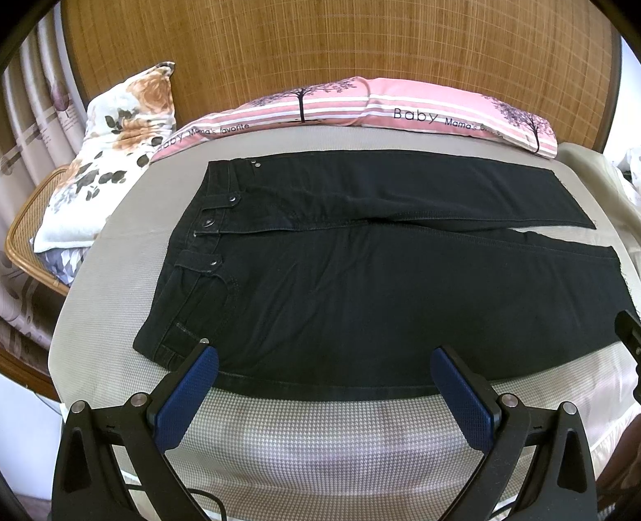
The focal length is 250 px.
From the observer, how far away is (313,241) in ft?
0.933

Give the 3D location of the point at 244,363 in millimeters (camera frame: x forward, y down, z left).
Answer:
(202, 91, 67)

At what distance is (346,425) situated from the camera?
0.168 metres

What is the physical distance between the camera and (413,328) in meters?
0.217

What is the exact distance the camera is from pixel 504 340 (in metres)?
0.197

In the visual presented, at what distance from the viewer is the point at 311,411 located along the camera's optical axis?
0.582 feet

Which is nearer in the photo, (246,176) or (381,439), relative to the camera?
(381,439)

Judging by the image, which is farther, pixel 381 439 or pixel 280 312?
pixel 280 312

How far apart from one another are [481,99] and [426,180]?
0.354 metres

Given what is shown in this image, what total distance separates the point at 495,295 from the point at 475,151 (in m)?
0.356

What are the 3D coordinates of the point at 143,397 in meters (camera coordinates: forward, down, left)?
(0.062, 0.047, 0.062)

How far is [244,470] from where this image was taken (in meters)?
0.150

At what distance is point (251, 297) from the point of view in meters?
0.244

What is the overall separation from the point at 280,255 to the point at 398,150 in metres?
0.307

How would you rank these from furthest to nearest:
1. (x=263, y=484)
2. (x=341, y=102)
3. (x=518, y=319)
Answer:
(x=341, y=102)
(x=518, y=319)
(x=263, y=484)

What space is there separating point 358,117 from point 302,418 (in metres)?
0.520

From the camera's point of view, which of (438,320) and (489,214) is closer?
(438,320)

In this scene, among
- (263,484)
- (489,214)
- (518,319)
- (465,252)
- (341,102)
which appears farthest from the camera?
(341,102)

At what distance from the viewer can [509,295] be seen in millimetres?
227

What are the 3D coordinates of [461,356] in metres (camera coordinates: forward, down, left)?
(0.195, 0.087, -0.131)

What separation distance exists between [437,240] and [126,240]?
1.582 feet

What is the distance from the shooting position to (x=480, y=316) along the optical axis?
21.7cm

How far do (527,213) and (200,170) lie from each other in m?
0.603
